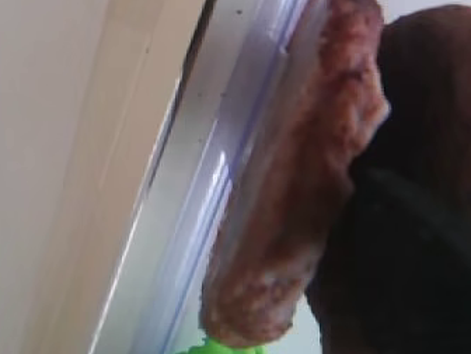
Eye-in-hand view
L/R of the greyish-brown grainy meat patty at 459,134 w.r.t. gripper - Right.
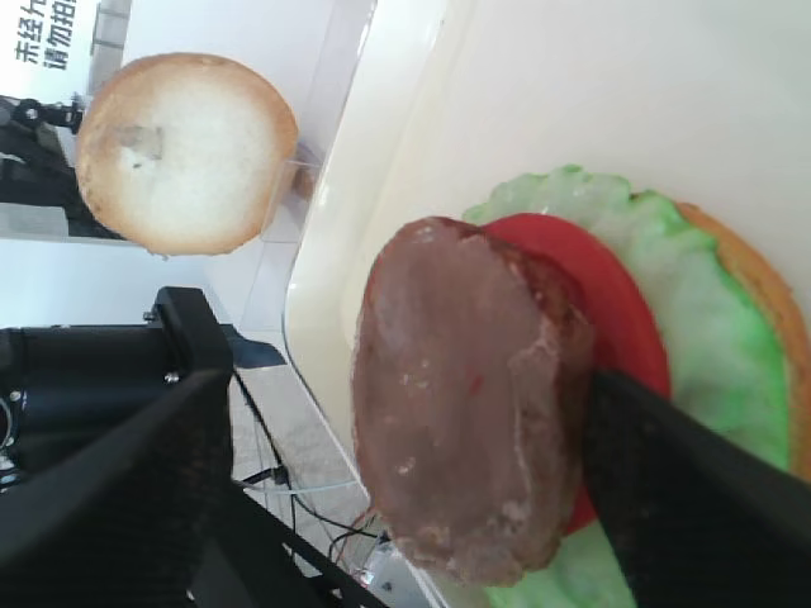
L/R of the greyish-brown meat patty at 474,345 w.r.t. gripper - Right.
